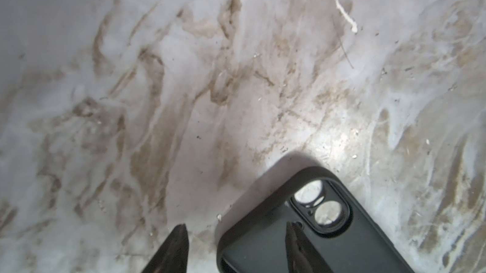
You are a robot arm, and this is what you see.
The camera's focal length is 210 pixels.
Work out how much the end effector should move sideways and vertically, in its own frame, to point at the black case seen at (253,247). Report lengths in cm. 0.9 centimetres right, then 2.1 centimetres down
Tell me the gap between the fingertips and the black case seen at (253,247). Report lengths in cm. 2.5 centimetres
